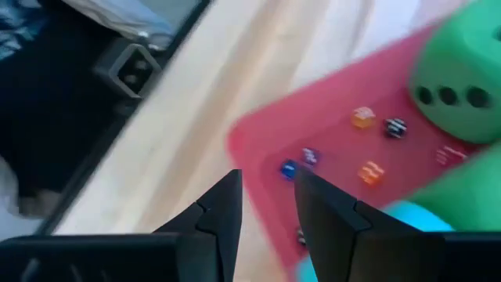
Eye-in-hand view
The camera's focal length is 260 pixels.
<question>how far left right up down to get on the teal die at pixel (417,216)</question>
<answer>7.3 cm right, 2.3 cm down</answer>
<question>Along the tool's pointing axis, how far past the tip is the teal die at pixel (417,216)?</question>
<answer>0.8 cm</answer>
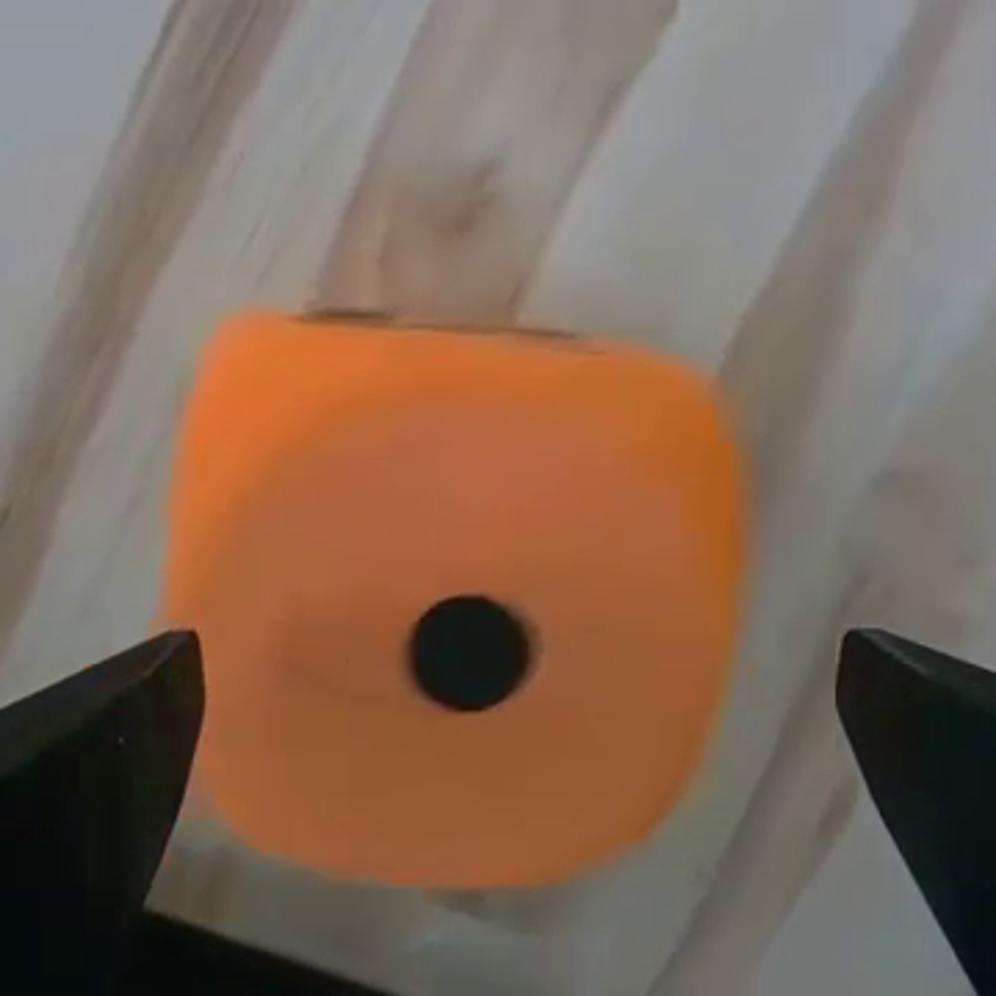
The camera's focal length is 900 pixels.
<question>how far left right up down to get on the orange die at pixel (452,579)</question>
<answer>0.9 cm left, 0.6 cm up</answer>
<question>Along the tool's pointing axis, how far past the tip is the orange die at pixel (452,579)?</question>
<answer>1.0 cm</answer>
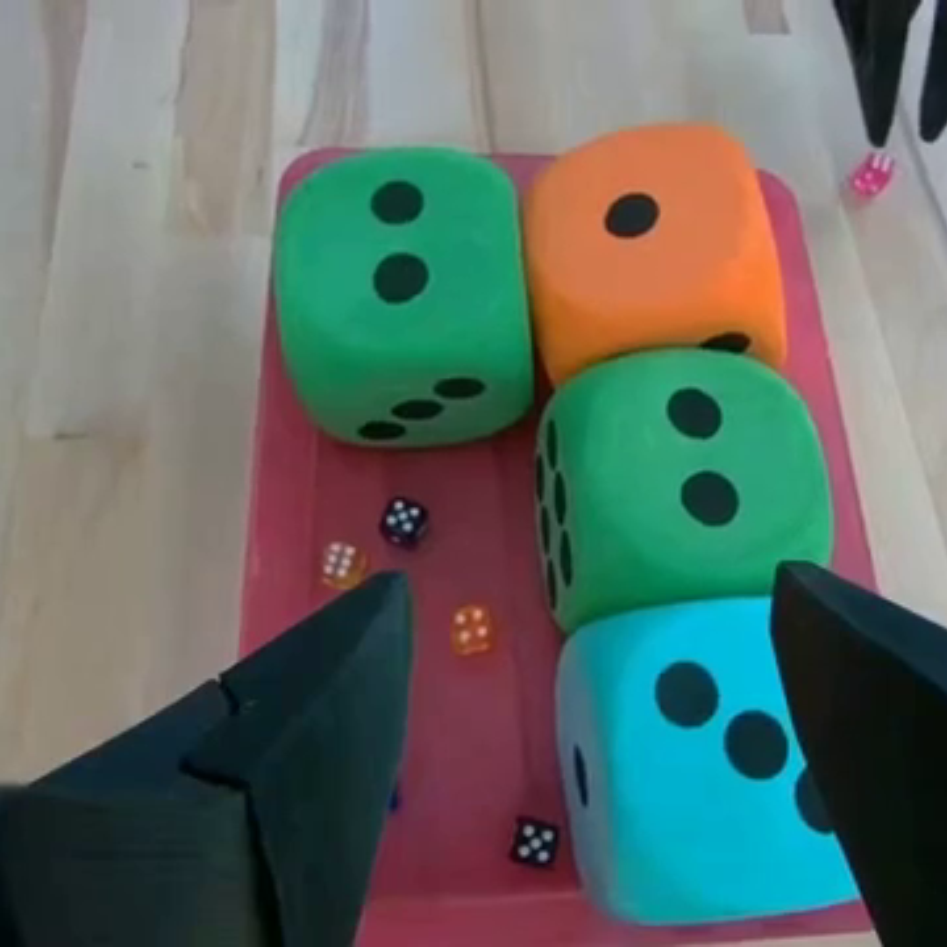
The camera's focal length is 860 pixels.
<question>how far left right up down to get on the orange die at pixel (653,243)</question>
<answer>2.8 cm right, 2.8 cm up</answer>
<question>Along the tool's pointing axis, how far past the tip is the green die at pixel (395,290)?</question>
<answer>16.8 cm</answer>
